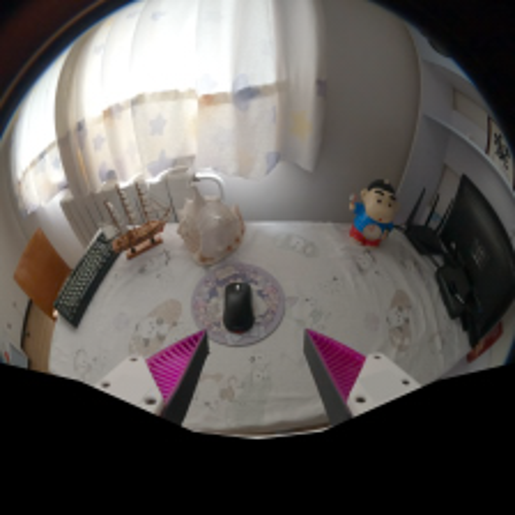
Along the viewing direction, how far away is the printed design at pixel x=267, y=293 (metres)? 0.487 m
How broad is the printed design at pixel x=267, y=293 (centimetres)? 22.1 cm
